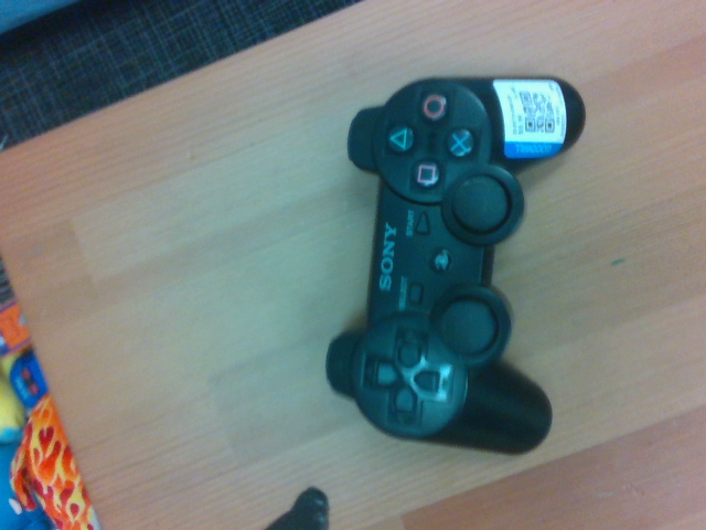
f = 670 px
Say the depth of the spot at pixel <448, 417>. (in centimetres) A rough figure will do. Approximately 24 centimetres.
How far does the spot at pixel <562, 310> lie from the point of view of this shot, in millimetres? Approximately 284 millimetres.
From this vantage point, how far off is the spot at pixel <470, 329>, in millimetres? Approximately 241 millimetres.
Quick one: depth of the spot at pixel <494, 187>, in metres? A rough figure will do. Approximately 0.24 metres.
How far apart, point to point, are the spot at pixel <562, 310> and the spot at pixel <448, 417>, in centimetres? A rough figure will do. Approximately 8 centimetres.
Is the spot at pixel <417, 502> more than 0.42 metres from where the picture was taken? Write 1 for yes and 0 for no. 0
